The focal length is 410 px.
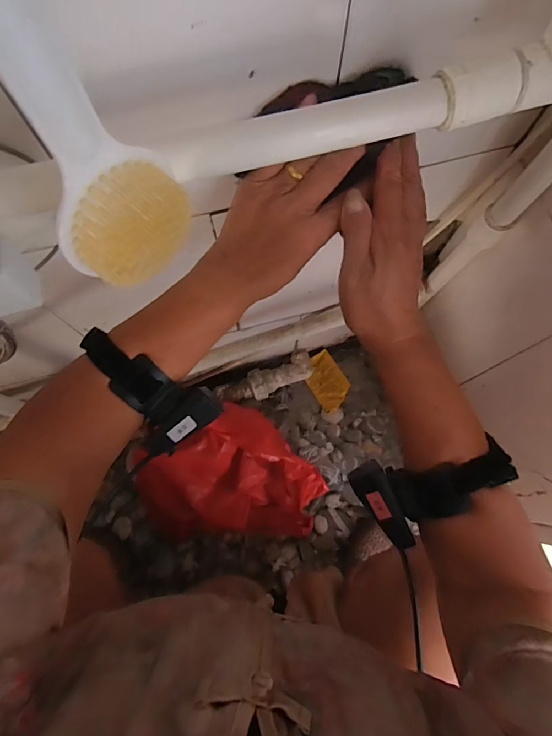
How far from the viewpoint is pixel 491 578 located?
27.9cm

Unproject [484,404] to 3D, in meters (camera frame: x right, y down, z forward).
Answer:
(0.290, 0.051, 0.570)

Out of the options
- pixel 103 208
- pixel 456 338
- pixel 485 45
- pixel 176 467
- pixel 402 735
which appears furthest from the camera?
pixel 176 467

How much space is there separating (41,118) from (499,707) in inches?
13.48

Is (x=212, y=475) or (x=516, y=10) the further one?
(x=212, y=475)

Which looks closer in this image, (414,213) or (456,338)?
(414,213)

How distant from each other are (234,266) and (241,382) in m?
0.547

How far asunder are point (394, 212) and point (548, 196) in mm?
186

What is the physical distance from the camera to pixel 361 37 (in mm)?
258

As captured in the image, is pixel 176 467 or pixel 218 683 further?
pixel 176 467

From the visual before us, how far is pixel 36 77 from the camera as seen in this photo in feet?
0.456

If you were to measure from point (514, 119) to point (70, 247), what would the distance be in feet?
1.311

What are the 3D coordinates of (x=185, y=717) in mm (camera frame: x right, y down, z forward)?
(-48, 186, 218)

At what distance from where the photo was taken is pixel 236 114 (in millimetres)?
272

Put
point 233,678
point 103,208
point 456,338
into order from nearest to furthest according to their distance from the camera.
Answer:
point 103,208, point 233,678, point 456,338

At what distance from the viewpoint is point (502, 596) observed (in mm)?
272

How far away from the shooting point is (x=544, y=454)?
48.2cm

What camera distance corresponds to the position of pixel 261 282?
1.105ft

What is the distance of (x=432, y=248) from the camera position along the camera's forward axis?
570 mm

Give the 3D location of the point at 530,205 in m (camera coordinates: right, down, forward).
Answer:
(0.247, -0.157, 0.397)

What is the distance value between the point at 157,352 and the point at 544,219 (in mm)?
375

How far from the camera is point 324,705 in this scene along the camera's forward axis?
9.38 inches

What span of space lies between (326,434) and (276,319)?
314 millimetres
